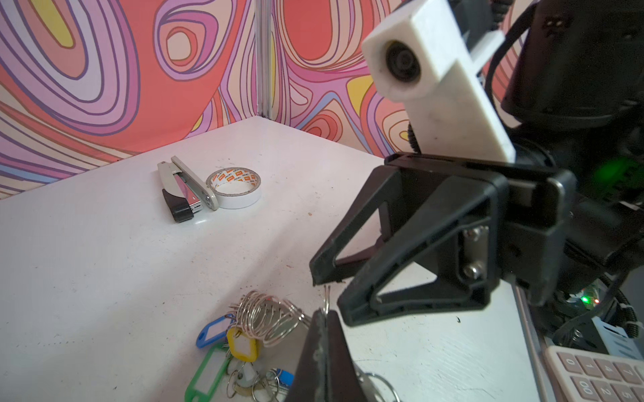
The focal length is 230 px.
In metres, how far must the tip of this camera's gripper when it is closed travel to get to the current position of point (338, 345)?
0.02

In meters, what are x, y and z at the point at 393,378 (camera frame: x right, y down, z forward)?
(0.068, 0.166, 0.221)

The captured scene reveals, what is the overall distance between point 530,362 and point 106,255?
1.701 feet

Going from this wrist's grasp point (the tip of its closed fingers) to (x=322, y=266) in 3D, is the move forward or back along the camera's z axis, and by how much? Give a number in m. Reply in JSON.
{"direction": "forward", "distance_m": 0.030}

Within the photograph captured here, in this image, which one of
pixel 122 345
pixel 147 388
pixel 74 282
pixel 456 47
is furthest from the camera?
pixel 74 282

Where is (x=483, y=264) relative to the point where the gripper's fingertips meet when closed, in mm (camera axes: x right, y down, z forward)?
(79, -20, 17)

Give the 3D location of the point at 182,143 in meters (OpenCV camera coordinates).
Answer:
(-0.333, -0.119, 0.530)

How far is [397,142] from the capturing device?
0.66m

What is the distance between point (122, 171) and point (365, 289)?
514 millimetres

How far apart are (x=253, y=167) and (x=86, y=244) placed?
0.28 metres

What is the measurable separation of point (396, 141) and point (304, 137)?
26.7 centimetres

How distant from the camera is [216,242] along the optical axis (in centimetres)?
31.9

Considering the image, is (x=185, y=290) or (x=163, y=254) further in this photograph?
(x=163, y=254)

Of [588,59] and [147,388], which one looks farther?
[147,388]

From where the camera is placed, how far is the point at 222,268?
28.9 cm

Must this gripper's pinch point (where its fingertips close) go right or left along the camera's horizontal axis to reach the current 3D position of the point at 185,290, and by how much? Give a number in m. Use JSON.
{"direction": "left", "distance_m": 0.159}

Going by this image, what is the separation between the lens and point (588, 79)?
117 millimetres

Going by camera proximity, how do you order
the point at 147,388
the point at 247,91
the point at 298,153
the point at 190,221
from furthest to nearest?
the point at 247,91, the point at 298,153, the point at 190,221, the point at 147,388

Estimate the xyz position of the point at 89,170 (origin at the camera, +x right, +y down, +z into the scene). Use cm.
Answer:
(-45.4, -4.9, 43.4)

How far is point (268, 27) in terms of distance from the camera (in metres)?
0.67

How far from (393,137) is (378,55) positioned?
59.1 cm

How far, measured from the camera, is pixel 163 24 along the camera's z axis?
469 mm

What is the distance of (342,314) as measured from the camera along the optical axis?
3.89 inches

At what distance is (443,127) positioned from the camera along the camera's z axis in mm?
125

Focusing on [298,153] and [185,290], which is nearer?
[185,290]

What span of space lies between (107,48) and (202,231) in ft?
1.23

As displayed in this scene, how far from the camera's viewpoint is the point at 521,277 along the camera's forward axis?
0.358ft
